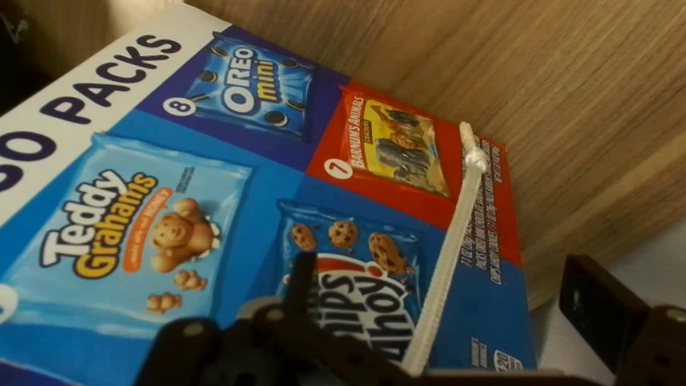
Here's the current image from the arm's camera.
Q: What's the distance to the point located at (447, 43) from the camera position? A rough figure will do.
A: about 28 centimeters
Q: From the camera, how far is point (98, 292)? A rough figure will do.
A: about 14 centimeters
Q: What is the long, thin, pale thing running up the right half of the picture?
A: It is a whitish cord or shoelace with a knot near its upper end.
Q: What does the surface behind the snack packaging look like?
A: It is a brown surface with a wood grain pattern.
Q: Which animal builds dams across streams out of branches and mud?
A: Beavers build dams out of branches and mud.
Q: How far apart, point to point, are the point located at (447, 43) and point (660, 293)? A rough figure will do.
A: about 24 centimeters
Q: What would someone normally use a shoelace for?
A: A shoelace is normally used to tie a shoe snugly onto the foot.
